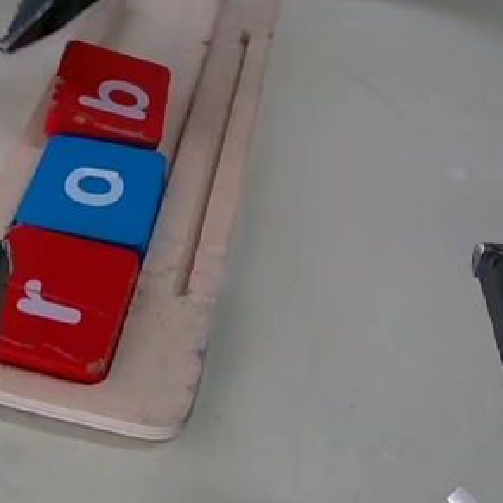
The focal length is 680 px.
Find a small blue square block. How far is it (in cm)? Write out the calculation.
Position in the image: (95, 189)
Opposite edges: (36, 174), (158, 206)
Span in the image = √((158 − 36)² + (206 − 174)²) = 126 px
Physical span ≈ 3.1 cm
Depth = focal length × physical span / span in the image = 680 × 3.1 / 126 = 16.7 cm
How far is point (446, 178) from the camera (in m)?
0.194
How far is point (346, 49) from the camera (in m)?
0.227
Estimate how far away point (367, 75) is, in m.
0.219
